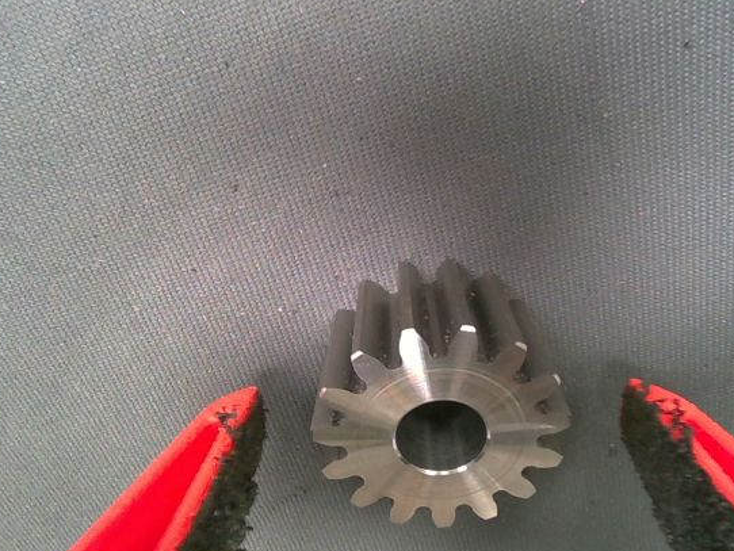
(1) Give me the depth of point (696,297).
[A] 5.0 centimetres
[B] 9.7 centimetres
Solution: [B] 9.7 centimetres
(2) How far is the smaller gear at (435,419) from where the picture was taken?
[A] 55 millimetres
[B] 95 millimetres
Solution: [B] 95 millimetres
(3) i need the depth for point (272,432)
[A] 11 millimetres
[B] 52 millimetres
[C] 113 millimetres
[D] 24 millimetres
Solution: [C] 113 millimetres
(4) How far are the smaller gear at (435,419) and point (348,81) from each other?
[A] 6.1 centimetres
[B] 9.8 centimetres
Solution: [A] 6.1 centimetres
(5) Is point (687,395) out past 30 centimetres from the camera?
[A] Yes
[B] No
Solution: [B] No
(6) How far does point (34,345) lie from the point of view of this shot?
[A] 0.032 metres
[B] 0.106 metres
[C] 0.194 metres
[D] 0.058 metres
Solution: [B] 0.106 metres
